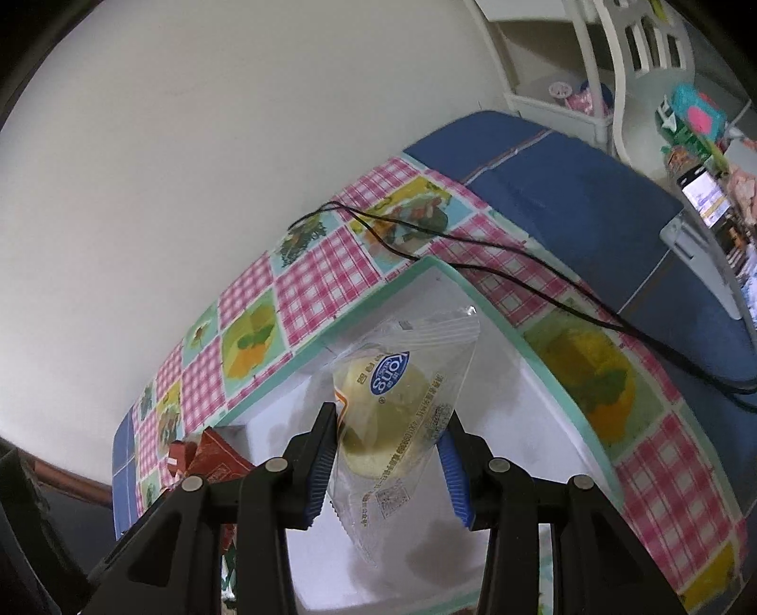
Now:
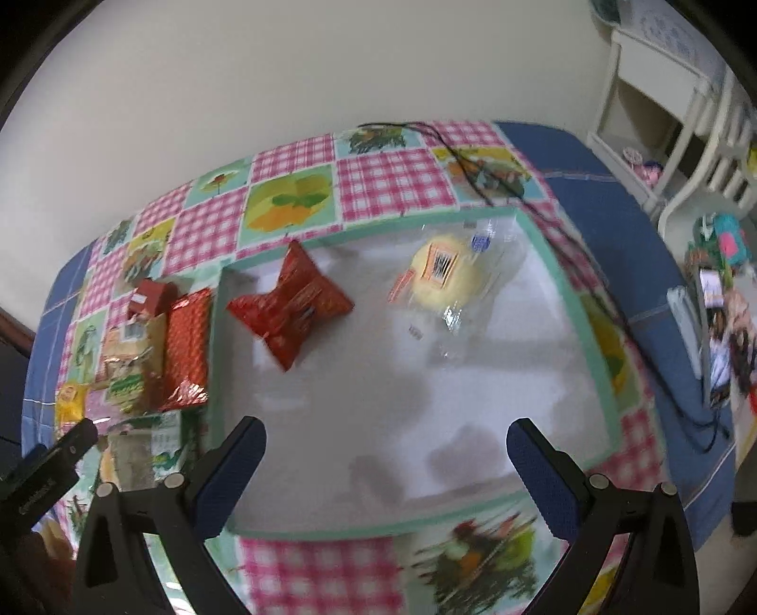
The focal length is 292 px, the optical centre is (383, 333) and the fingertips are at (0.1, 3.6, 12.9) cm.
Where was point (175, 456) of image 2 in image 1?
[227, 578]
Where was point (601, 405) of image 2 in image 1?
[591, 453]
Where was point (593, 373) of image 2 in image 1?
[571, 421]
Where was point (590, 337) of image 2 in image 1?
[548, 381]
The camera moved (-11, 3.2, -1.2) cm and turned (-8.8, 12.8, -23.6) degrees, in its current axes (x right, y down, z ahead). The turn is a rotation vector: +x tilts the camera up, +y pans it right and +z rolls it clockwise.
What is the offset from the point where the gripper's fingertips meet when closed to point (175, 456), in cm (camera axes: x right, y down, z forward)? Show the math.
Match in image 1: (227, 578)
Lens distortion: too large to triangulate
Depth by eye: about 17.4 cm
Right of the camera: about -16.7 cm
Down from the camera: about 9.9 cm
From the fingertips = (right, down, depth) - fingertips = (-16.7, 9.9, 17.4) - (0.1, 3.6, 12.9) = (-16.8, 6.3, 4.5) cm
Would closing now pinch that exact spot? no
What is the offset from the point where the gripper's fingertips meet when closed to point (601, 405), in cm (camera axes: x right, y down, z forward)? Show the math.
Match in image 1: (591, 453)
Lens distortion: too large to triangulate
Depth by eye: about 17.3 cm
Right of the camera: about 16.6 cm
Down from the camera: about 5.5 cm
From the fingertips = (right, down, depth) - fingertips = (16.6, 5.5, 17.3) - (0.1, 3.6, 12.9) = (16.5, 1.9, 4.4) cm
Would closing now pinch that exact spot? no
